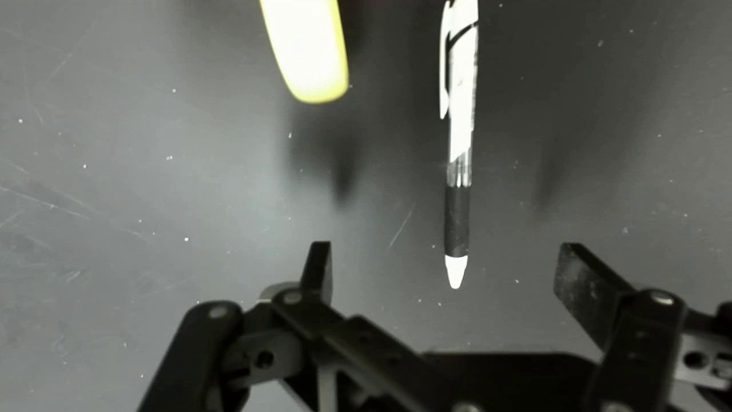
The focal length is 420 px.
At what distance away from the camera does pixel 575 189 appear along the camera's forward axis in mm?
199

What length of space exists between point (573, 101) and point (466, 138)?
5.0 centimetres

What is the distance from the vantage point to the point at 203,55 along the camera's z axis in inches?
6.68

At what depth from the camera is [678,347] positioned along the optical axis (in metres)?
0.09

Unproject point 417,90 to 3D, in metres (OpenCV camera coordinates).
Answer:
(0.021, -0.050, 0.178)

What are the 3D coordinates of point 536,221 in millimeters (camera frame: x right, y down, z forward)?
(82, 7, 205)

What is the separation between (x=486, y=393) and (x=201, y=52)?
0.16 m

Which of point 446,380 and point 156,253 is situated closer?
point 446,380

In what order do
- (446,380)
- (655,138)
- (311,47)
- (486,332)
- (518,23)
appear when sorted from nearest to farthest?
(446,380) < (311,47) < (518,23) < (655,138) < (486,332)

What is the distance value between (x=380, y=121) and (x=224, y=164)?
0.07 m

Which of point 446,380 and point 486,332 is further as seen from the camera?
point 486,332

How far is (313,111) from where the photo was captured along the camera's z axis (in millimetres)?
180

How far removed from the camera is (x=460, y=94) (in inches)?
6.82

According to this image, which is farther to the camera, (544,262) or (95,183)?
(544,262)

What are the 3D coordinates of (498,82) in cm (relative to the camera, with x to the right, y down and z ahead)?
(5.6, -5.4, 17.8)

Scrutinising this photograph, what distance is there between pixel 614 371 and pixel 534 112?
0.13 m

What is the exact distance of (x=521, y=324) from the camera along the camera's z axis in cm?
22.9

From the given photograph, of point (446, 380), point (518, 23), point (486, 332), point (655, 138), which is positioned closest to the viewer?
point (446, 380)

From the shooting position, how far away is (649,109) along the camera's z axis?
18.6 centimetres

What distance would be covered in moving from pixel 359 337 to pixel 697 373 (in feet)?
0.31

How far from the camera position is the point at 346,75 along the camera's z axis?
4.57 inches

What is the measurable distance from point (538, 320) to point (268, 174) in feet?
0.53

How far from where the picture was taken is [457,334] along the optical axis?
0.23 m
